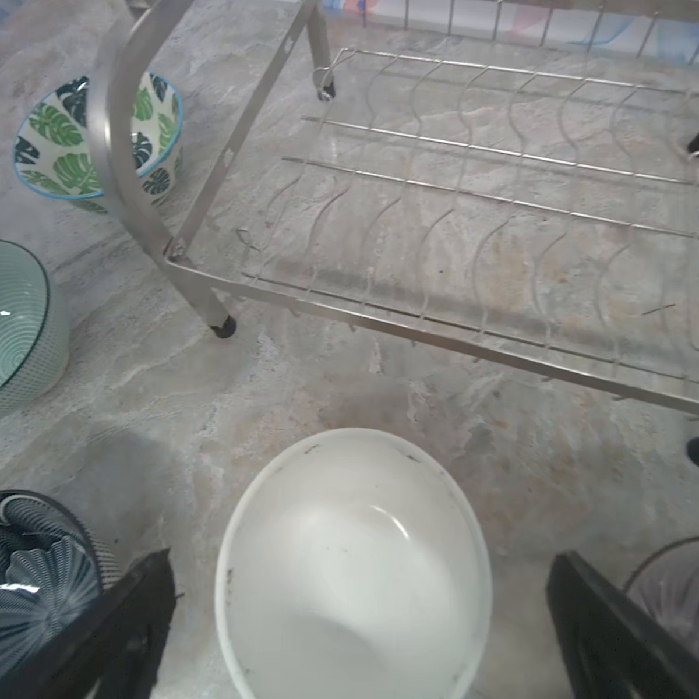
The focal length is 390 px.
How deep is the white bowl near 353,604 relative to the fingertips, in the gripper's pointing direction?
70 mm
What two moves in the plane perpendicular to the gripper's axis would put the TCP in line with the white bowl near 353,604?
left by 3 mm; down by 124 mm
